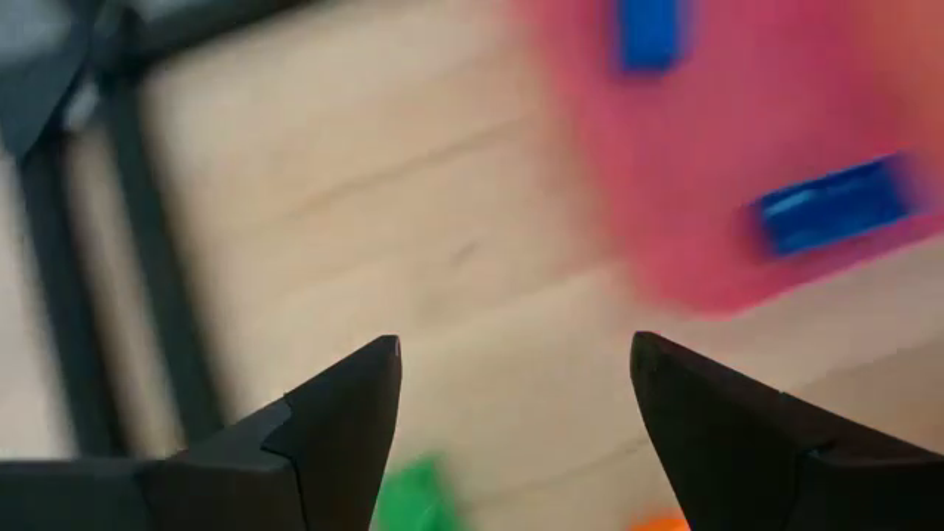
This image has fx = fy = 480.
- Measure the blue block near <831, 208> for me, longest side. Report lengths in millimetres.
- Around 68 mm long.
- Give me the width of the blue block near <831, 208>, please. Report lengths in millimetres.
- Something like 32 mm.
